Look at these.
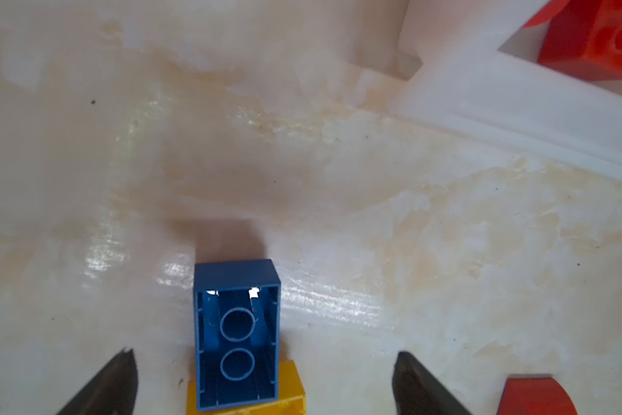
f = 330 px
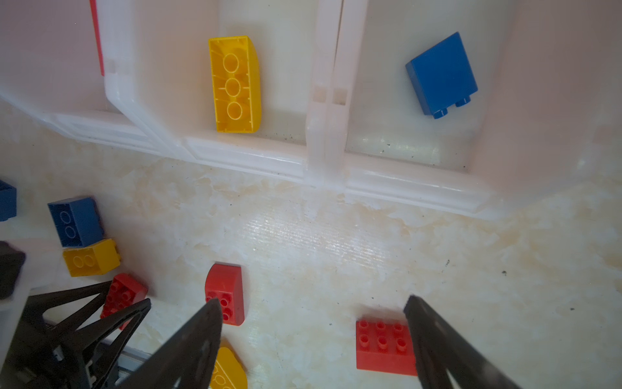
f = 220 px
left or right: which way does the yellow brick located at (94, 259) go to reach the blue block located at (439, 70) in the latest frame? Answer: right
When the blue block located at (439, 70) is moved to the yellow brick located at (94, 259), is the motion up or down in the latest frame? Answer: down
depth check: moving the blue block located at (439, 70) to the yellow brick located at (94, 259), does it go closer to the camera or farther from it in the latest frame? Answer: farther
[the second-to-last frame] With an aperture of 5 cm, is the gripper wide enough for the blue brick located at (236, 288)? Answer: Yes
